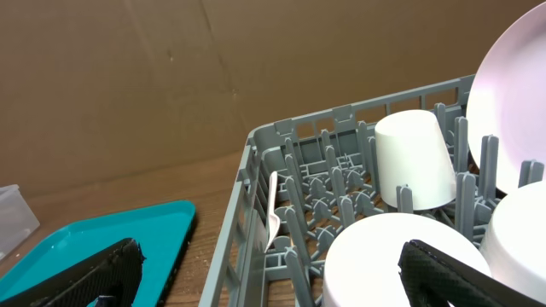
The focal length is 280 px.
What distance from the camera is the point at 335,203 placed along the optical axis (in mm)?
374

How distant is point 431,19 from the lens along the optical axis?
498 millimetres

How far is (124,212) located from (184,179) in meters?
0.139

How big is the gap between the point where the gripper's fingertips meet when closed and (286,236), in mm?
230

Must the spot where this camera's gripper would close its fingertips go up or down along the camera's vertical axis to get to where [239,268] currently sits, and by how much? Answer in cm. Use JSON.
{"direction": "down", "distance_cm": 7.0}

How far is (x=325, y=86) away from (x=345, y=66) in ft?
0.175

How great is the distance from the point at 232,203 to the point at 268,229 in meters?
0.092

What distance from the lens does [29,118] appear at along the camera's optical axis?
66.4 cm

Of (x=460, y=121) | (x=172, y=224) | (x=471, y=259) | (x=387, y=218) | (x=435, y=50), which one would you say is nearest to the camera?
(x=471, y=259)

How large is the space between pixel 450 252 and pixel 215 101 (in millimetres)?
520

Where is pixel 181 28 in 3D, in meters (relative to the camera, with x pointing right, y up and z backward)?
(-0.175, 0.243, -0.540)

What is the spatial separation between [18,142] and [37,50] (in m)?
0.268

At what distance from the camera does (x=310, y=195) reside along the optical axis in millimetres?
396

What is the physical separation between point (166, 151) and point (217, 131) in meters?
0.141

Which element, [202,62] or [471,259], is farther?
[202,62]

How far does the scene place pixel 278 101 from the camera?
59.2 centimetres

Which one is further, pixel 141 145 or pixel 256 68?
pixel 141 145

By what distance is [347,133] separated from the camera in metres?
0.441

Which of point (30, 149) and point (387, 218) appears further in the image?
point (30, 149)

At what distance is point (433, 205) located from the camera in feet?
0.872

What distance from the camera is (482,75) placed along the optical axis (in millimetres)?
324

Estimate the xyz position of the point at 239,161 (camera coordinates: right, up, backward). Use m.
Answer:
(-0.068, -0.020, -0.608)

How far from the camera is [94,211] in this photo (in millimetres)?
582

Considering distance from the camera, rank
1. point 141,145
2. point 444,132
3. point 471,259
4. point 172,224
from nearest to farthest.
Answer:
1. point 471,259
2. point 444,132
3. point 172,224
4. point 141,145

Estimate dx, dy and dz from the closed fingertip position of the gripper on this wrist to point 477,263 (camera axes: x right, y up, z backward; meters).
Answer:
(0.123, -0.031, -0.068)

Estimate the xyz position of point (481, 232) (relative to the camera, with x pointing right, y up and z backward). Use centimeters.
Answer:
(21.0, -8.0, -27.3)

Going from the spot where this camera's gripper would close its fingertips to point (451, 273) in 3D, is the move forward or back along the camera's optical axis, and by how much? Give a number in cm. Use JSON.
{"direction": "back", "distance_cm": 2.6}
